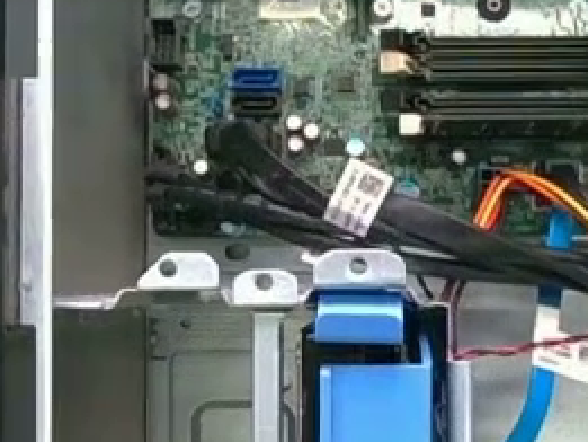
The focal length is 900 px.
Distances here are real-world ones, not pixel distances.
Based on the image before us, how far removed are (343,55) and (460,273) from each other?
101 millimetres

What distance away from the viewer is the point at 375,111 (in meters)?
0.311

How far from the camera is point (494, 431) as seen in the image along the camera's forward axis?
1.030 ft

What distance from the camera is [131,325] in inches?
12.03

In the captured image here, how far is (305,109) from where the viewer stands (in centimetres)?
31.3

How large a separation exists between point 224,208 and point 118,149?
0.036m

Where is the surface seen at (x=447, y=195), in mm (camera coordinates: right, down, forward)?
(53, -9, 306)

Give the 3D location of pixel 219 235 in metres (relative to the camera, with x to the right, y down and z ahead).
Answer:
(-0.026, 0.005, 0.321)

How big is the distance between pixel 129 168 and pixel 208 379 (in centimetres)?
8.6

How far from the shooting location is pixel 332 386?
16.7 centimetres

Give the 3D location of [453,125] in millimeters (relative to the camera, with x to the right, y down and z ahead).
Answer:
(51, -30, 284)

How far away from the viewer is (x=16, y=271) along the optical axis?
0.163 metres

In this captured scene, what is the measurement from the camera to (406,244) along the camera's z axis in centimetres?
24.5

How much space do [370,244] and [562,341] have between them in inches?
2.48

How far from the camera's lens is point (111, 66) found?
10.44 inches

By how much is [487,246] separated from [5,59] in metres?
0.135

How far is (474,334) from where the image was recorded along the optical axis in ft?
1.038

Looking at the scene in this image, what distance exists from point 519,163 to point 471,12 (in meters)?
0.056
